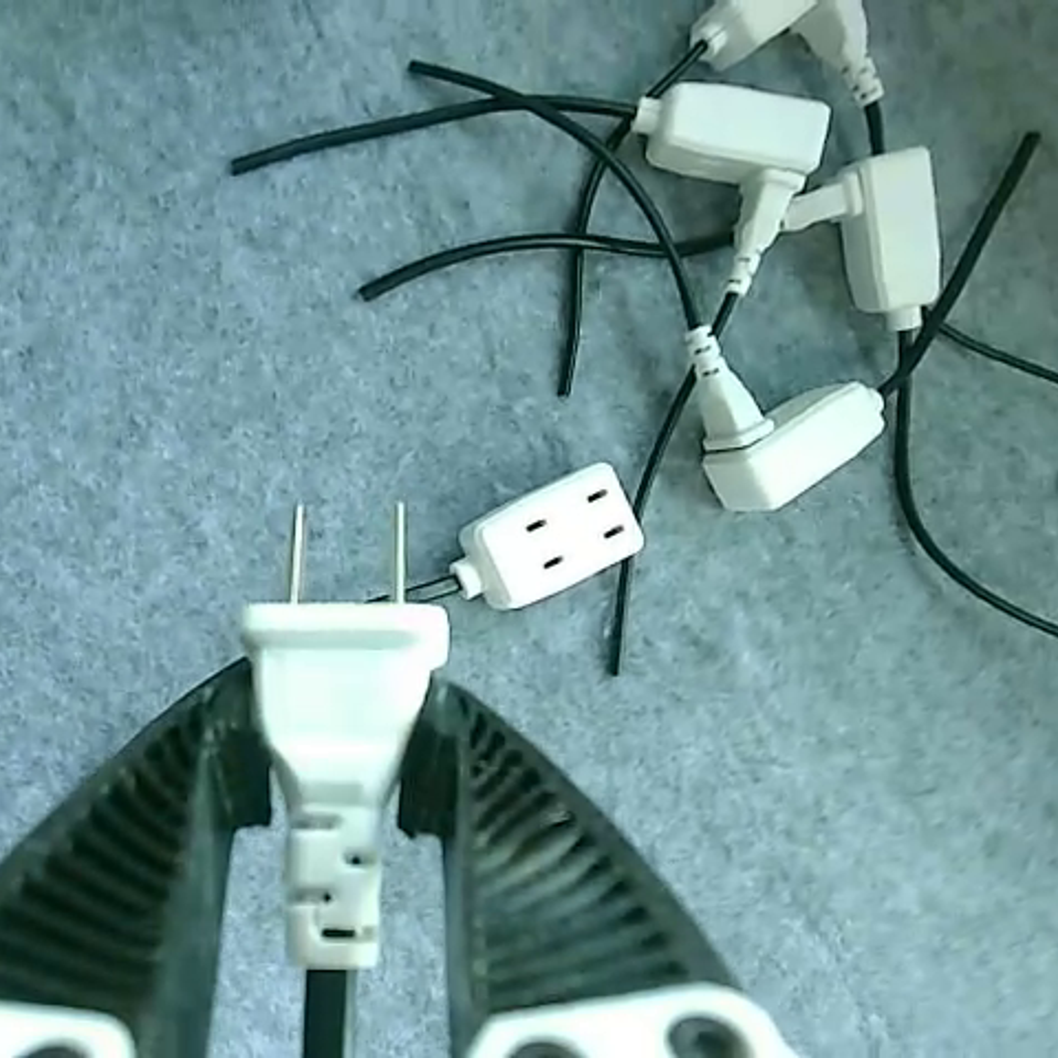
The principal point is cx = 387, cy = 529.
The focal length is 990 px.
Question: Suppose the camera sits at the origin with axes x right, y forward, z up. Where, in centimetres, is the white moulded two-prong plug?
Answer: (-0.6, 12.1, -1.4)

